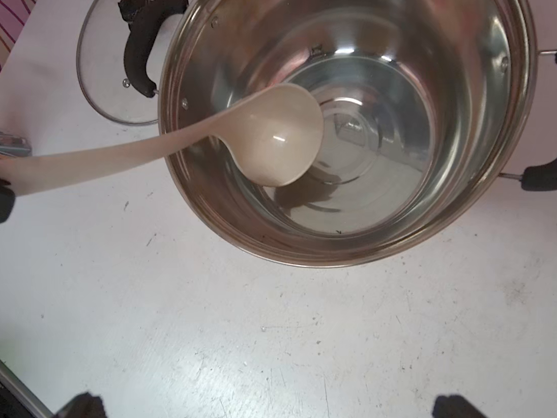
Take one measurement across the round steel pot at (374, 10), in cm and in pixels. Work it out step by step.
Actual span ≈ 26.4 cm
Edge pixels: (159, 91), (532, 91)
Apparent span = 532 - 159 = 373 px
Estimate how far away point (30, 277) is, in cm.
44.1
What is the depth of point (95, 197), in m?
0.434
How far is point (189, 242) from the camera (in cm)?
38.5
